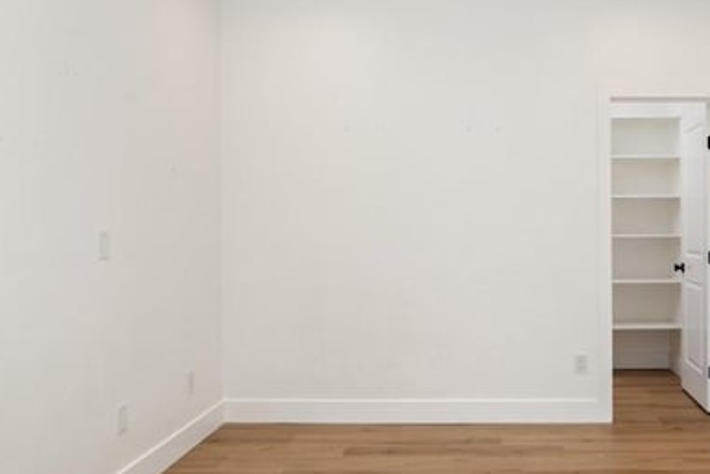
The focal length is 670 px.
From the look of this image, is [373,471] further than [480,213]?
No

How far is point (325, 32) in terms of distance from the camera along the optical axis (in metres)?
4.27

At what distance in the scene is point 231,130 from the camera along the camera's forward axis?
14.2 ft

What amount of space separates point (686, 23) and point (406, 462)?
313 cm

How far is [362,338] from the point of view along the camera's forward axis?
4.21 meters

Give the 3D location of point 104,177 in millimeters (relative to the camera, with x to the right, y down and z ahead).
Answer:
(-1044, -244, 2960)

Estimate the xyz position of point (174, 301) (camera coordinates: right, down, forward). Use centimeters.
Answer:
(-94, 34, 362)

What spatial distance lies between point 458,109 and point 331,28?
3.10ft

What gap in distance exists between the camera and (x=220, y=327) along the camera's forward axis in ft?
14.1

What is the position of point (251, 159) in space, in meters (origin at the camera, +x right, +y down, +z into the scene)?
(-0.64, -0.48, 4.32)

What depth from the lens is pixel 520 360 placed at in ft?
13.4

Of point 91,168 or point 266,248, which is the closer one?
point 91,168

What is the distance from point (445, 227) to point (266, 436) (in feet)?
5.45

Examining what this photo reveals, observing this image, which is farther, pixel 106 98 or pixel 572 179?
pixel 572 179

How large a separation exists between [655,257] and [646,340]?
2.43 ft

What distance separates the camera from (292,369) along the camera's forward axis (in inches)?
168

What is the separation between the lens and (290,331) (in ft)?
14.0

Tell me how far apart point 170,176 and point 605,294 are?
8.58 feet

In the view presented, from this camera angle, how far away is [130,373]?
3126mm

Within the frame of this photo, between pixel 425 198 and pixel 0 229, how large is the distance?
2452 millimetres

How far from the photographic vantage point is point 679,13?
399 cm
